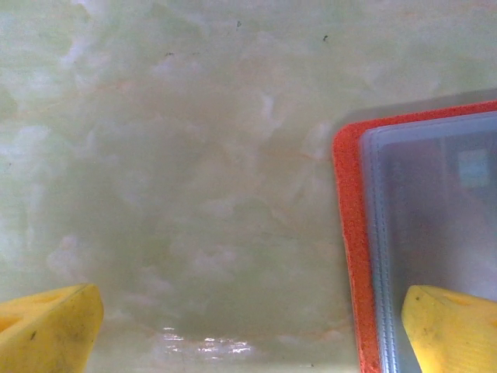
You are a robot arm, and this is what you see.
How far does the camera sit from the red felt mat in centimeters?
9.9
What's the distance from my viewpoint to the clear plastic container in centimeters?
9.7
